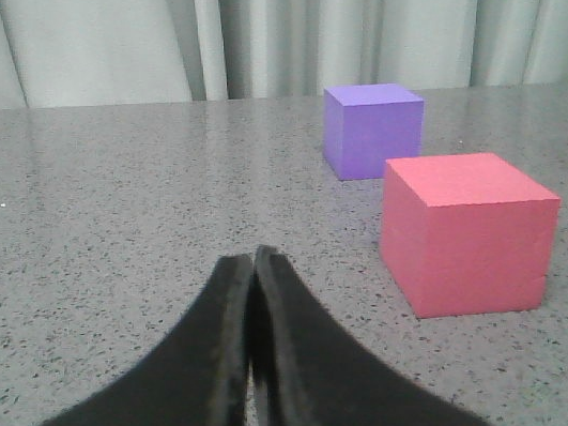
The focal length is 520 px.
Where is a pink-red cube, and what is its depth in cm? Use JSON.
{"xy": [467, 231], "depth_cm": 23.3}
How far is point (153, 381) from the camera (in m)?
0.068
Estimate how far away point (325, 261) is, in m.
0.297
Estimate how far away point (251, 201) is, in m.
0.374
